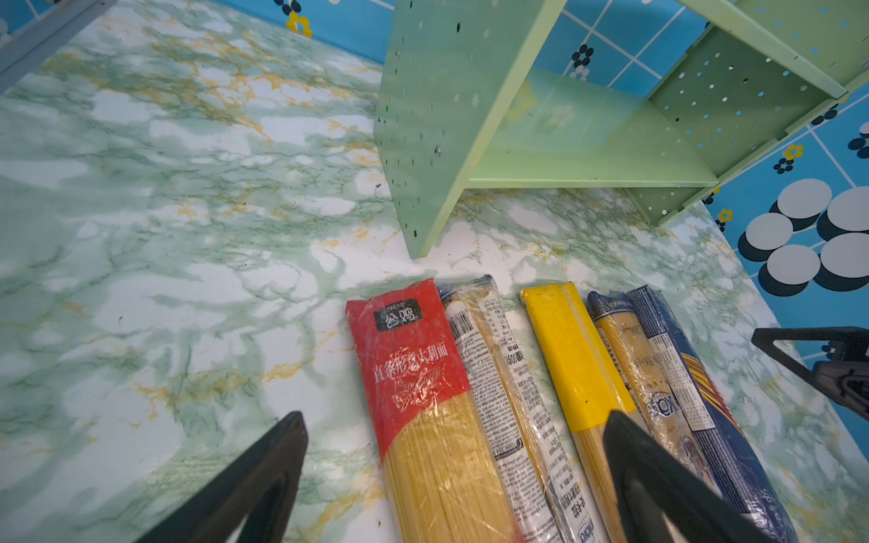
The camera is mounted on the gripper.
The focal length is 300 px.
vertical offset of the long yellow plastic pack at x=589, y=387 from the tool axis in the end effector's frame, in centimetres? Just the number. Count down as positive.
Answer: 17.3
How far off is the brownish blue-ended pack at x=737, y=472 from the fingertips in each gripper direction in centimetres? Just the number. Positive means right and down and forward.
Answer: [29.7, 24.0, 12.2]
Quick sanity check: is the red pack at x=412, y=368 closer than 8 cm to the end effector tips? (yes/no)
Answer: No.
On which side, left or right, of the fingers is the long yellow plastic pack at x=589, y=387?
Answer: right
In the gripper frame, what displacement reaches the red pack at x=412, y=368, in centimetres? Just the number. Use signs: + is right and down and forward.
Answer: [-3.1, 11.0, 12.9]
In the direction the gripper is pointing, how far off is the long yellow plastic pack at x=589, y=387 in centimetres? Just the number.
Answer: 16.4
